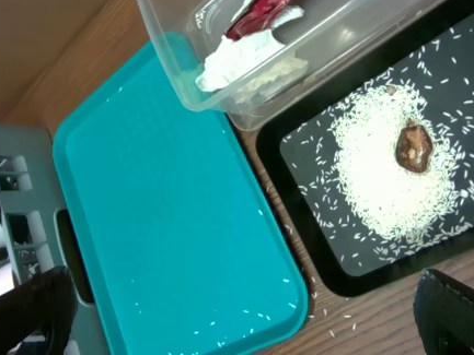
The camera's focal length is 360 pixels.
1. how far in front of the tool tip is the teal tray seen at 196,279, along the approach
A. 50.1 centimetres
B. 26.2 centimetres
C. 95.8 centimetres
B
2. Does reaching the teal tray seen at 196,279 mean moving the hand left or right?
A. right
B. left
B
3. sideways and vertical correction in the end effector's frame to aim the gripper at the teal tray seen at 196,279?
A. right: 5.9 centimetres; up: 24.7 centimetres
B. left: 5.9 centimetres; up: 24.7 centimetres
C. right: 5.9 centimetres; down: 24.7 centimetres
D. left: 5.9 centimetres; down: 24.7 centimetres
D
